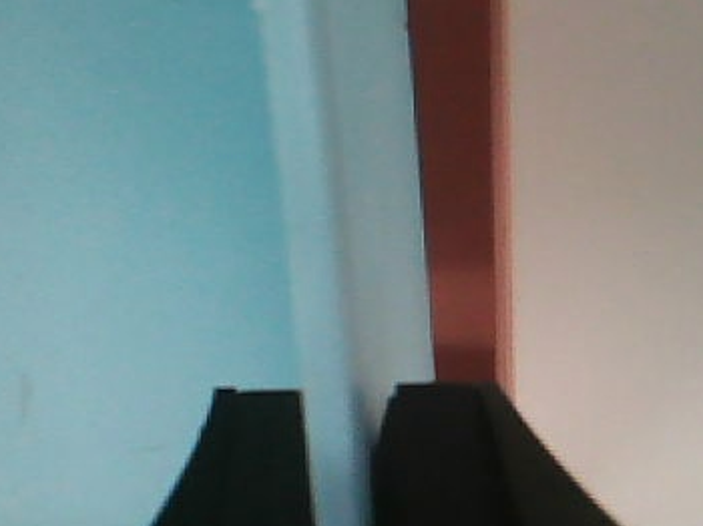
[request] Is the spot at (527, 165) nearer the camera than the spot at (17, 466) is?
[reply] no
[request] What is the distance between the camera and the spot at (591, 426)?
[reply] 31.3 centimetres
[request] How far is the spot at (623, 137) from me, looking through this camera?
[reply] 29.5 centimetres
